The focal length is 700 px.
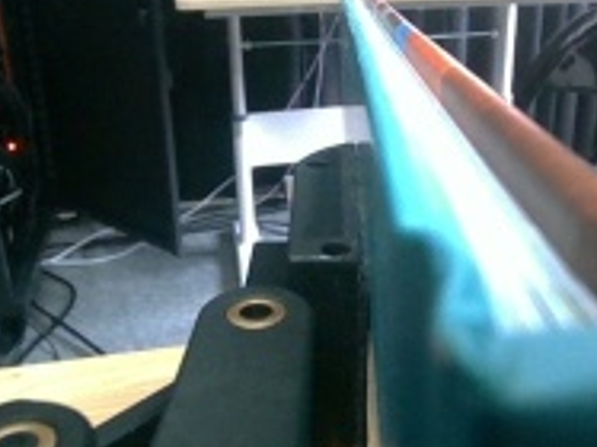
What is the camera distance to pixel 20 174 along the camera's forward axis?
1835 millimetres

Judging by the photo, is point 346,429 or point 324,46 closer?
point 346,429

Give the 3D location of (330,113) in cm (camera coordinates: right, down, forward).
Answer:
(9.4, -31.9, 198.6)

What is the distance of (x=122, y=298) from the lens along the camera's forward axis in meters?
1.778

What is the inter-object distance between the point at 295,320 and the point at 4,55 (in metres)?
1.987

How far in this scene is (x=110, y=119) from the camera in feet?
5.688

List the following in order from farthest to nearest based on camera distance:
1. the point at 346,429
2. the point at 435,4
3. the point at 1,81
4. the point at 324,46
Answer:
the point at 324,46 > the point at 1,81 > the point at 435,4 > the point at 346,429

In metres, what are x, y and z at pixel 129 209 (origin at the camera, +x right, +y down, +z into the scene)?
(-0.432, -0.039, 1.804)

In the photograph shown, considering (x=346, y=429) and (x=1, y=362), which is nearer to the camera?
(x=346, y=429)

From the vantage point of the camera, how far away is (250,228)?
194.7 centimetres

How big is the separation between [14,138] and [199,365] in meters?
1.980

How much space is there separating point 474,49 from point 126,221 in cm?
118.6

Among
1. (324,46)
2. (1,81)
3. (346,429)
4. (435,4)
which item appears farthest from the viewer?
(324,46)

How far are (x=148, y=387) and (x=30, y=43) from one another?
1639 mm

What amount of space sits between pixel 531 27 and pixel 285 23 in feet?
2.555

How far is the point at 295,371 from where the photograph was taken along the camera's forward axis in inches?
2.87

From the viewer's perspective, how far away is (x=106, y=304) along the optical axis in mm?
1748

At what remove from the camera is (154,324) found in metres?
1.666

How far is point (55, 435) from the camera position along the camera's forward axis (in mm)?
69

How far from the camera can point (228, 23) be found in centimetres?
176.7

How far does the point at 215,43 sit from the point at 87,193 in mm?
544

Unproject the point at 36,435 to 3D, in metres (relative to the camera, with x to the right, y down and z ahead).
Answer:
(-0.025, 0.020, 0.069)
